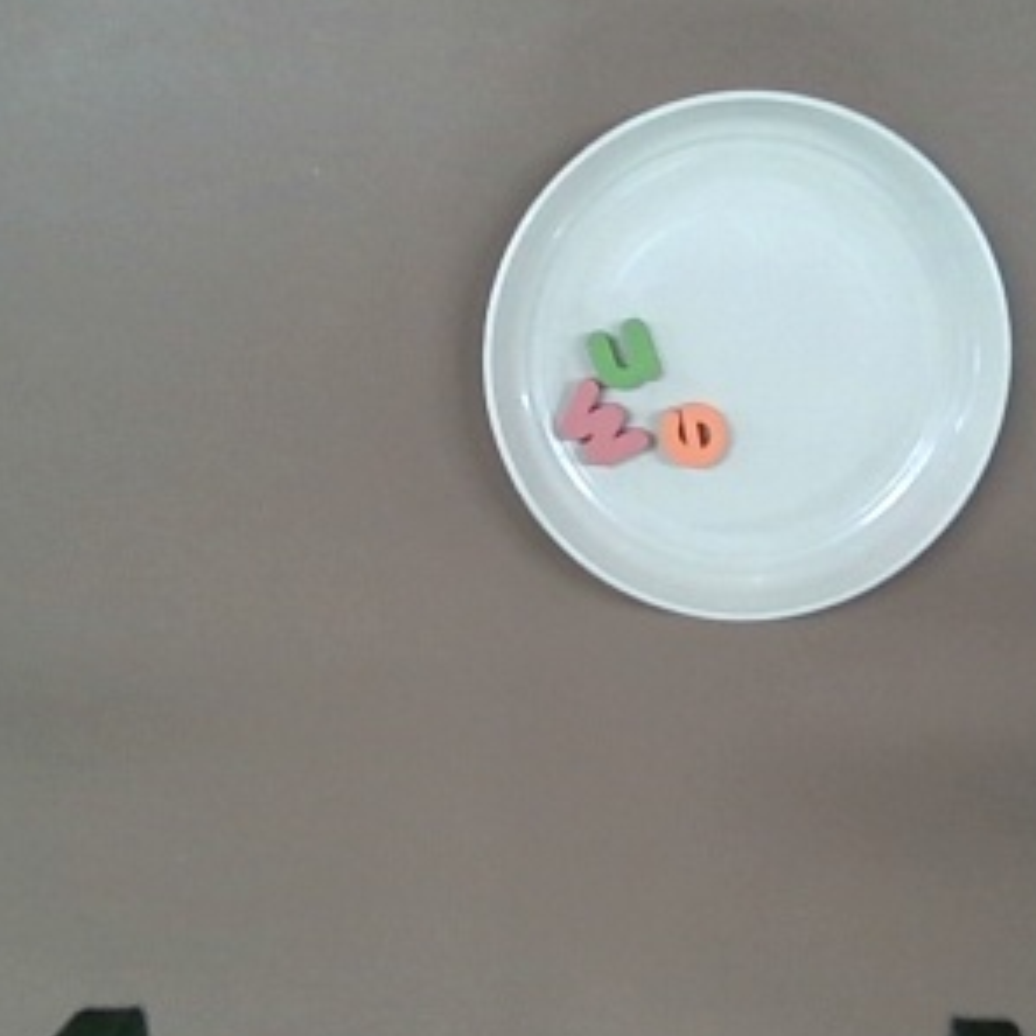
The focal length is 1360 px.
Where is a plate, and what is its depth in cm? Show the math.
Location: (806, 271)
Edges: (484, 355), (1009, 355)
Apparent span = 1009 - 484 = 525 px
Actual span ~ 19.8 cm
Depth = focal length * actual span / apparent span = 1360 * 19.8 / 525 = 51.3 cm
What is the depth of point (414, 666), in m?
0.566
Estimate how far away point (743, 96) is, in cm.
48.7
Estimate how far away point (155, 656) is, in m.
0.567
